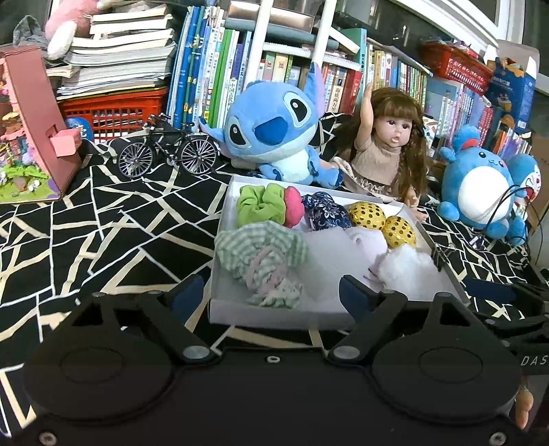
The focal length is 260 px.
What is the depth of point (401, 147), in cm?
42.7
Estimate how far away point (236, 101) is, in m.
0.347
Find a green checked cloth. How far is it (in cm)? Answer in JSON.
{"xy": [258, 253], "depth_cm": 21.6}
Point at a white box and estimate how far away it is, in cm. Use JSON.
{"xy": [229, 308], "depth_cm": 19.3}
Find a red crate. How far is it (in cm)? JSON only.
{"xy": [113, 116], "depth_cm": 35.9}
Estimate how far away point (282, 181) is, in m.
0.405
